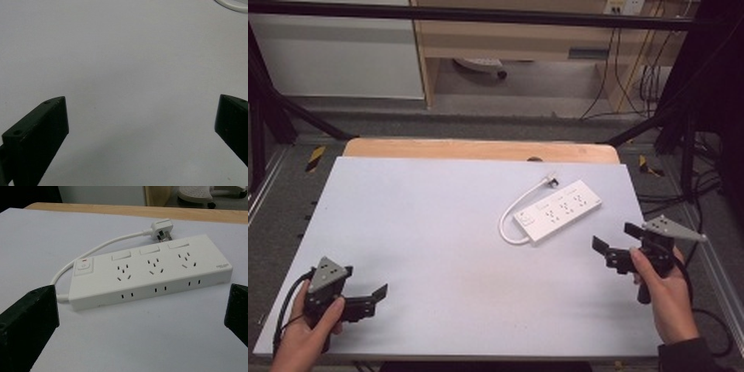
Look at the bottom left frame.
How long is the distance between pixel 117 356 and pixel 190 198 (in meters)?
1.780

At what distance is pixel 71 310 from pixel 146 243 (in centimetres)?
17.8

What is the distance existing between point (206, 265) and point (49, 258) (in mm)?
282

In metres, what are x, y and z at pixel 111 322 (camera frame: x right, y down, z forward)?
(-0.015, 0.054, 0.232)

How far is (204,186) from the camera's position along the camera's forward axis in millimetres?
1722

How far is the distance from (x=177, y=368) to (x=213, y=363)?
0.034 meters

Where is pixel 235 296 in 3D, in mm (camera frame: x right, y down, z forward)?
(53, 8, 87)

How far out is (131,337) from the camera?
21.2 centimetres

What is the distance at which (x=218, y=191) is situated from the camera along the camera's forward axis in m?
1.824

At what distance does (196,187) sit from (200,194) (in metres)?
0.157

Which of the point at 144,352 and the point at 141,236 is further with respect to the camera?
the point at 141,236

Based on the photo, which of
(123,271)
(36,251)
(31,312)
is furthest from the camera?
(36,251)

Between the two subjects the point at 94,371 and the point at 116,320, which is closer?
the point at 94,371

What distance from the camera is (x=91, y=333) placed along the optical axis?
0.741 ft

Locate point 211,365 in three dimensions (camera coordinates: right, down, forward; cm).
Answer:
(8.3, 8.3, 17.6)

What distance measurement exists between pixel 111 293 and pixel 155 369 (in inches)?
3.99

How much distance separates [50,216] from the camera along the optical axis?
52.4cm

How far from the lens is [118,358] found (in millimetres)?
197

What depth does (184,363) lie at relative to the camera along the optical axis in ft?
0.594

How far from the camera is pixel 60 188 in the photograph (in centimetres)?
165.3

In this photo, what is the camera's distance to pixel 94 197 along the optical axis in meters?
1.605

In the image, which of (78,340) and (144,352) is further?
(78,340)

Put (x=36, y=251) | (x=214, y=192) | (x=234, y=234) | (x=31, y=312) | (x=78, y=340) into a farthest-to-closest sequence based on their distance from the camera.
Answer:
(x=214, y=192), (x=36, y=251), (x=234, y=234), (x=78, y=340), (x=31, y=312)
